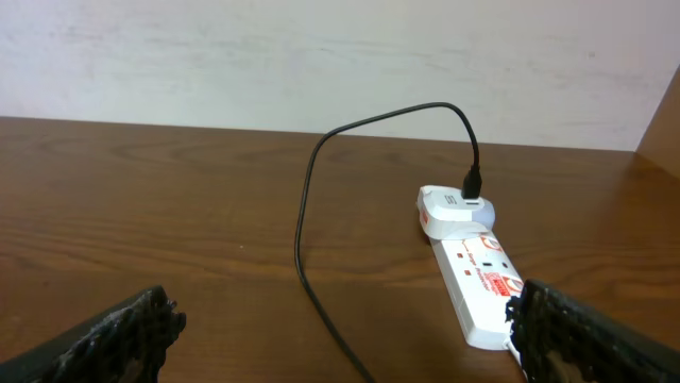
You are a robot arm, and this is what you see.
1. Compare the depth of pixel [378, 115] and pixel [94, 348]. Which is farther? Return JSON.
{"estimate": "pixel [378, 115]"}
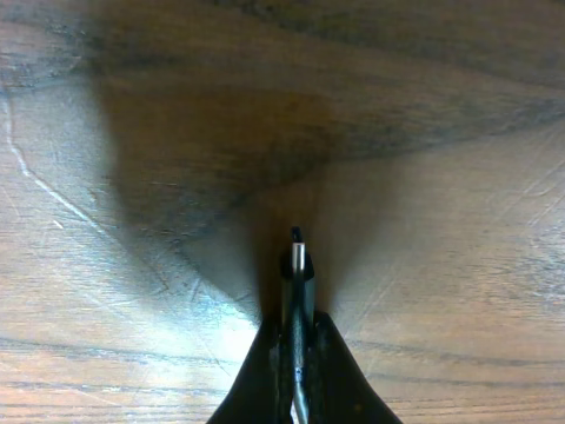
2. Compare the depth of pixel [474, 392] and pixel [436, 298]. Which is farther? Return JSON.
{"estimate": "pixel [474, 392]"}
